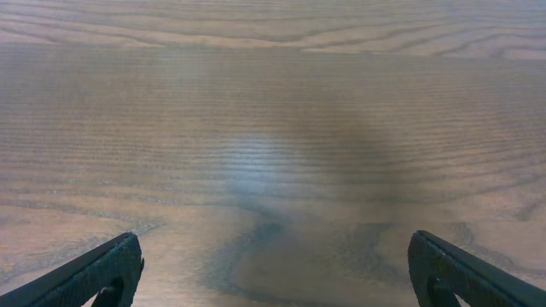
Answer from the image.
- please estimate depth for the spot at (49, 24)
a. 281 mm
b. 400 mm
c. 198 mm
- a. 281 mm
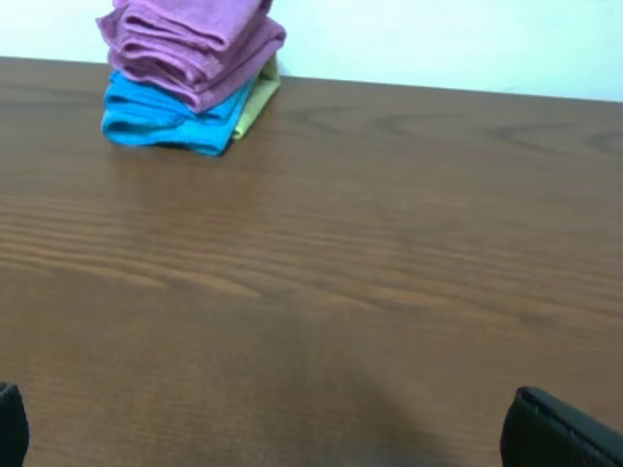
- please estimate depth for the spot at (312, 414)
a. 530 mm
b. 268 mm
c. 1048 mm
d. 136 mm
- b. 268 mm
